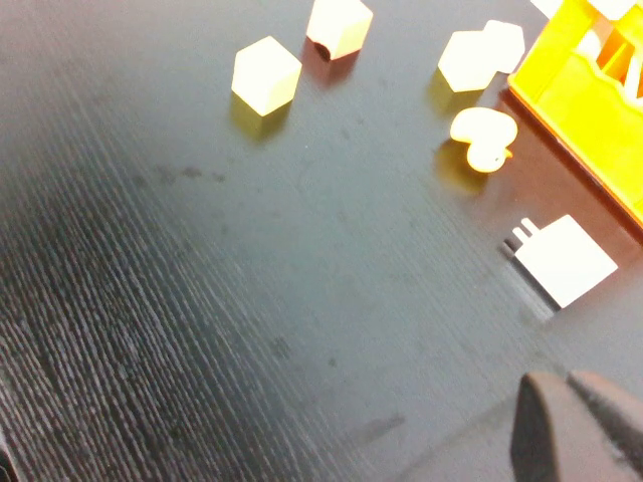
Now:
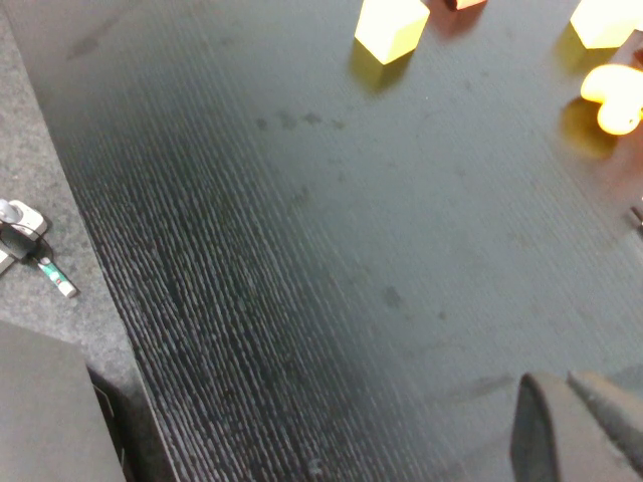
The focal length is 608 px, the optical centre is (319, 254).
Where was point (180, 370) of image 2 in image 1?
[56, 450]
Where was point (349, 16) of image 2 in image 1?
[225, 69]
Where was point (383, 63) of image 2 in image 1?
[261, 115]
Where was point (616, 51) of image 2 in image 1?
[482, 93]
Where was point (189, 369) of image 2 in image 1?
[66, 448]
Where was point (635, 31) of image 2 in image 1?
[498, 73]
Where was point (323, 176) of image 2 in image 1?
[205, 230]
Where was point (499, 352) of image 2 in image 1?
[389, 393]
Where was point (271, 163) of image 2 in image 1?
[151, 220]
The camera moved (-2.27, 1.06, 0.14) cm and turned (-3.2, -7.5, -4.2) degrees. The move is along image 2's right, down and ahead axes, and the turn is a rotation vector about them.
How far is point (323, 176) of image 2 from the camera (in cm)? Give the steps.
Match in image 1: (205, 230)
Lens distortion: small
Without the rotation = (205, 230) rotated by (3.2, 7.5, 4.2) degrees = (289, 191)
Shift in x = 289 - 323 = -34 px
Pixels from centre = 289 - 319 = -30 px
Depth = (focal length * move right - pixels from centre * move ahead) / shift = (608 * (-2.27) - (-30) * 0.14) / (-34) = (-1380.16 - (-4.2)) / (-34) = -1375.96 / (-34) = 40.5 cm
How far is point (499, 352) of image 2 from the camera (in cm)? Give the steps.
Match in image 1: (389, 393)
Lens distortion: small
Without the rotation = (389, 393) rotated by (3.2, 7.5, 4.2) degrees = (461, 368)
Shift in x = 461 - 499 = -38 px
Pixels from centre = 461 - 319 = 142 px
Depth = (focal length * move right - pixels from centre * move ahead) / shift = (608 * (-2.27) - 142 * 0.14) / (-38) = (-1380.16 - 19.88) / (-38) = -1400.04 / (-38) = 36.8 cm
